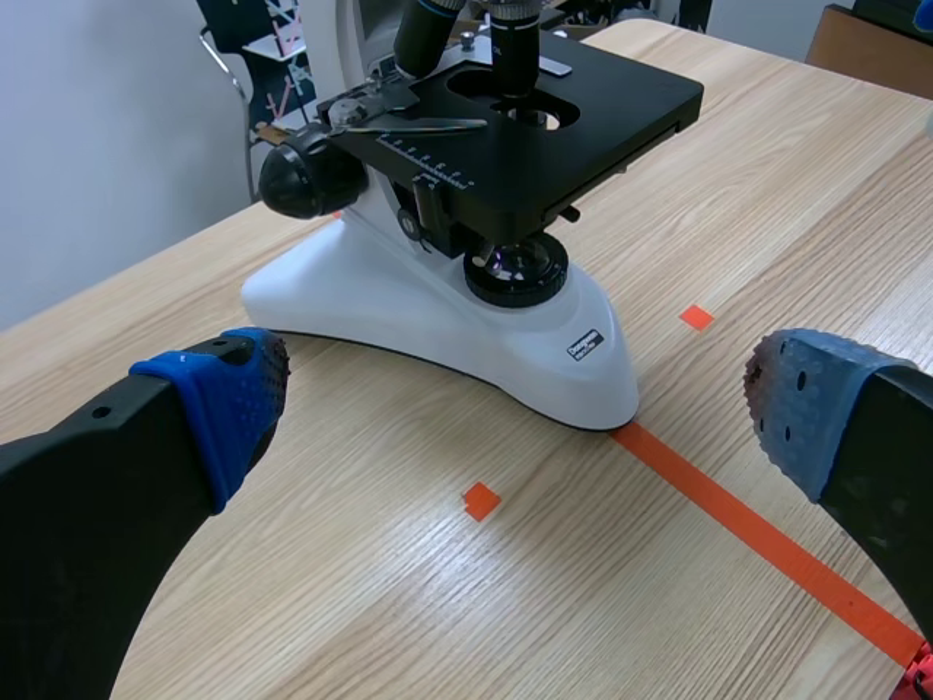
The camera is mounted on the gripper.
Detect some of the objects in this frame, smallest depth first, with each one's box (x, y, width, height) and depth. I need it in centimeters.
1. white and black microscope: [242, 0, 461, 430]; 24.5 cm
2. orange tape strip: [612, 423, 311, 243]; 27.6 cm
3. red object: [464, 483, 37, 39]; 34.1 cm
4. orange tape square: [679, 305, 35, 26]; 42.1 cm
5. brown cardboard box: [806, 6, 127, 93]; 92.4 cm
6. black chair: [197, 0, 119, 201]; 125.4 cm

